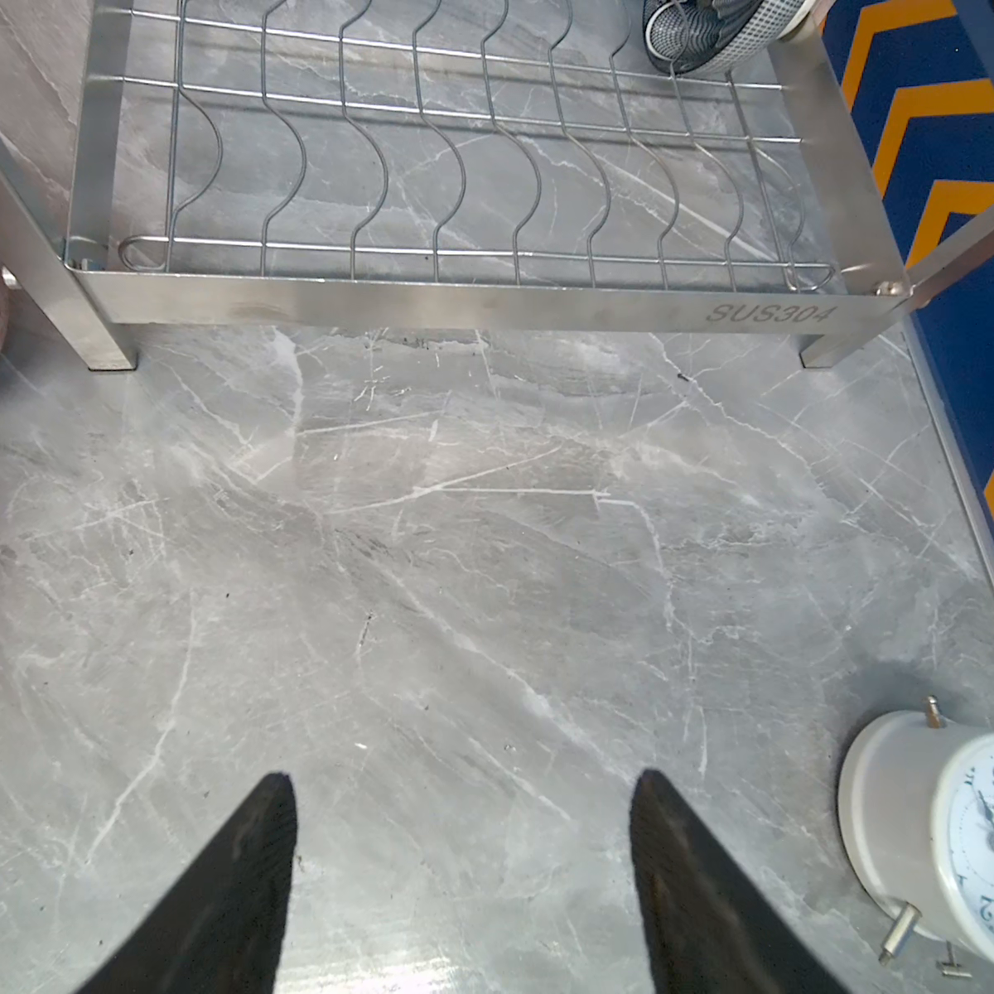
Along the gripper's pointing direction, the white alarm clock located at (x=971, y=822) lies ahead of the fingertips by 8.3 centimeters.
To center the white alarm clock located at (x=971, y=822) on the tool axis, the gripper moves 20.2 centimeters to the right and 12.5 centimeters down.
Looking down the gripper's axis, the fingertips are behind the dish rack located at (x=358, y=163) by 29.7 centimeters.
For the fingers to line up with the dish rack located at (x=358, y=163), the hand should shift 6.4 centimeters to the left.
